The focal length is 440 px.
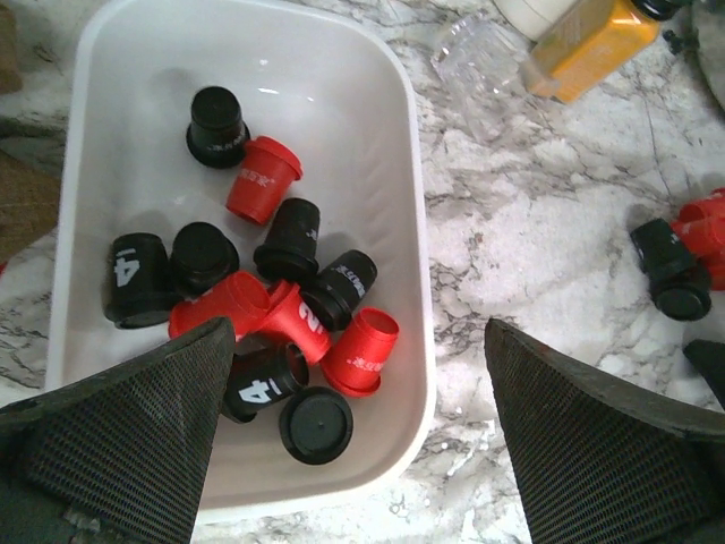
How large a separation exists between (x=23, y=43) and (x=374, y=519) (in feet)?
1.099

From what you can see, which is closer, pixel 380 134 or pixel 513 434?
pixel 513 434

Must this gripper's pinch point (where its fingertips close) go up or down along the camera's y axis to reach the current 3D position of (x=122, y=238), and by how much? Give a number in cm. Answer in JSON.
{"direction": "up", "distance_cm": 3.5}

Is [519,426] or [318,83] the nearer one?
[519,426]

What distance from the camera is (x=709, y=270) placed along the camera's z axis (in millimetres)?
354

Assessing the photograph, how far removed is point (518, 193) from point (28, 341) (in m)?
0.322

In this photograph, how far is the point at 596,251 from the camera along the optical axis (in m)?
0.348

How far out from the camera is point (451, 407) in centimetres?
28.3

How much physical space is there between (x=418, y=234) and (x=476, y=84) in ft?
0.567

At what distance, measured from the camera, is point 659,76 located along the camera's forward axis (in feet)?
1.362

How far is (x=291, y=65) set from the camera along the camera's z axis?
26.2 cm

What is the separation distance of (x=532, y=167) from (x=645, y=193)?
0.116 metres

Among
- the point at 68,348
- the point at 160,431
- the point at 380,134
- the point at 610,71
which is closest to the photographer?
the point at 160,431

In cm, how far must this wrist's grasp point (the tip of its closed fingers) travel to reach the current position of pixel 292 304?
8.5

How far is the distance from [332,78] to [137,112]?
0.376ft

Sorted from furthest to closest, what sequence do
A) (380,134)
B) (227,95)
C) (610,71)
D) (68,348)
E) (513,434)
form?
(610,71), (380,134), (227,95), (68,348), (513,434)

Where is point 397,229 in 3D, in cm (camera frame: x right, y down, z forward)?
(1.9, -2.5, 24.7)

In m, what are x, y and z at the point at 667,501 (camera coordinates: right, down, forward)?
(0.042, 0.031, 0.060)

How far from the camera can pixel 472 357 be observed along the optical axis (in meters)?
0.295

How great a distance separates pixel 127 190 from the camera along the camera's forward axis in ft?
0.795

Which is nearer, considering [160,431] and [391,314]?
[160,431]

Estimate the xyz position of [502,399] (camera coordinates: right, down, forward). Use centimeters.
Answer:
(4.1, 3.7, 13.1)

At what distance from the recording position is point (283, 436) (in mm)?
208

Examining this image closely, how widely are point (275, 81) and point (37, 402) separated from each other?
9.46 inches

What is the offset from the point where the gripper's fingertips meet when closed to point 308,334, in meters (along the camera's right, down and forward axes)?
(-0.022, 0.014, 0.083)

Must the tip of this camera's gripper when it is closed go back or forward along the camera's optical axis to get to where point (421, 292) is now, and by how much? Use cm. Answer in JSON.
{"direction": "forward", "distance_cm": 7.0}

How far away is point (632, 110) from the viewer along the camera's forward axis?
0.393 metres
